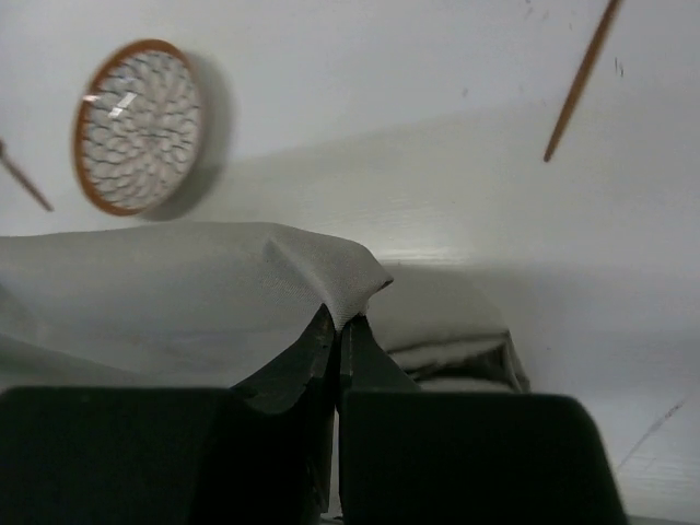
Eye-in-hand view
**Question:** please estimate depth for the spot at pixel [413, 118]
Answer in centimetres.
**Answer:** 38.7 cm

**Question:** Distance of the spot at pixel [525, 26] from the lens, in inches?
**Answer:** 14.1 in

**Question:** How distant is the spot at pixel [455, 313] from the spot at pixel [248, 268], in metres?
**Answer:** 0.233 m

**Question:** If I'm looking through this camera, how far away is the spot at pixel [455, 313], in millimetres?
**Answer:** 357 mm

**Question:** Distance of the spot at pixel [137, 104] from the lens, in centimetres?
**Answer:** 52.1 cm

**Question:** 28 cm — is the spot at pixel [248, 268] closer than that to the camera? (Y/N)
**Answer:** Y

